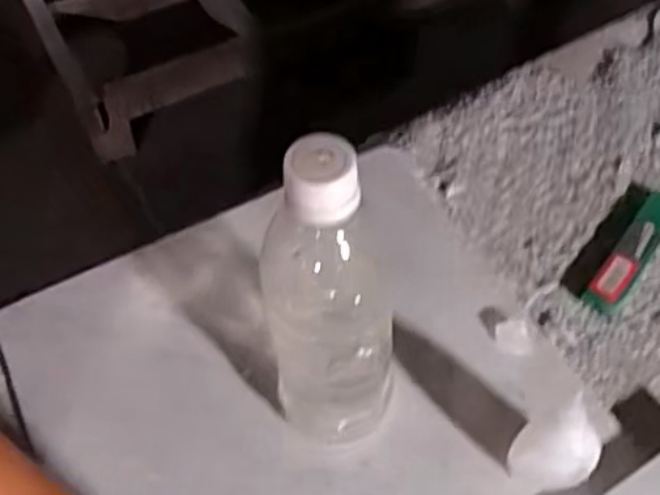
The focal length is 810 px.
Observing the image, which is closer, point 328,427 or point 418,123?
point 328,427

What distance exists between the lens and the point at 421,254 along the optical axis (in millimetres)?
559

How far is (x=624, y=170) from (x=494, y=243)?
0.12 m

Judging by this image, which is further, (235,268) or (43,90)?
(43,90)

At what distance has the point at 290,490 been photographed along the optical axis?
18.12 inches

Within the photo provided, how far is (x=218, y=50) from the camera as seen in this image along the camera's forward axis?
180.3 centimetres

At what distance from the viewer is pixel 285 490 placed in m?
0.46

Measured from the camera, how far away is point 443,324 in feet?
1.70

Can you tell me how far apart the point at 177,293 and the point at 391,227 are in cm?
15.5

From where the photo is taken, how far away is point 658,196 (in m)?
0.58

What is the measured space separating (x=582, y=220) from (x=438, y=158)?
11.8 centimetres

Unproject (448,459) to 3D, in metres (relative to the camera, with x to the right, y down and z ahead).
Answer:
(0.068, 0.121, 0.466)

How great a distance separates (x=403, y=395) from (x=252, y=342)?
104 millimetres

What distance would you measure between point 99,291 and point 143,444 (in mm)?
120

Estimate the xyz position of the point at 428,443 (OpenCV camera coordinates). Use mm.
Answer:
(57, 113, 470)

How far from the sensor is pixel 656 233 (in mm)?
556

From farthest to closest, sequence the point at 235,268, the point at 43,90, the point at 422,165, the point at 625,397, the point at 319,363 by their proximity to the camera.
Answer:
the point at 43,90 > the point at 422,165 > the point at 235,268 > the point at 625,397 > the point at 319,363

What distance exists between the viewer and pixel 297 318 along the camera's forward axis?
0.43 m

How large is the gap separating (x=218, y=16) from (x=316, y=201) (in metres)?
1.76

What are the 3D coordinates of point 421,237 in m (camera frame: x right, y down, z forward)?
(0.065, -0.008, 0.572)

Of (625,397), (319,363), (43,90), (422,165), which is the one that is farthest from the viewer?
(43,90)

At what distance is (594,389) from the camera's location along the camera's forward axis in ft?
1.63

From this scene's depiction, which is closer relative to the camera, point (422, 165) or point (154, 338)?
point (154, 338)
